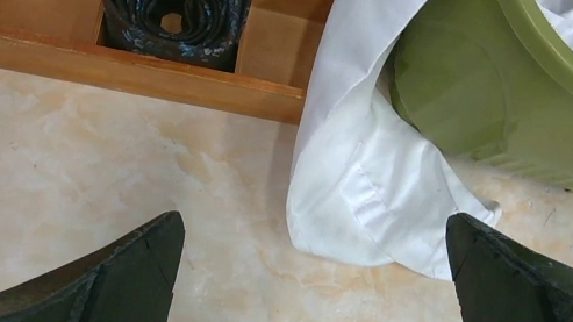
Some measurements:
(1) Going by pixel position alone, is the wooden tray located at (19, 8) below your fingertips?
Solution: no
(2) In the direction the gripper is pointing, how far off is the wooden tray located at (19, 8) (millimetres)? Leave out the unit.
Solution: 186
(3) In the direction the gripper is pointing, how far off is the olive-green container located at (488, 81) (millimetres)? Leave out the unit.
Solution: 116
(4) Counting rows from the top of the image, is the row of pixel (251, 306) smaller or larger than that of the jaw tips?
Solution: larger
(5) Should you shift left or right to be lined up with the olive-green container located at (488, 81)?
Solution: right
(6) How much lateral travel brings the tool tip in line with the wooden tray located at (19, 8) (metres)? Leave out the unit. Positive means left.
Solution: 0.196
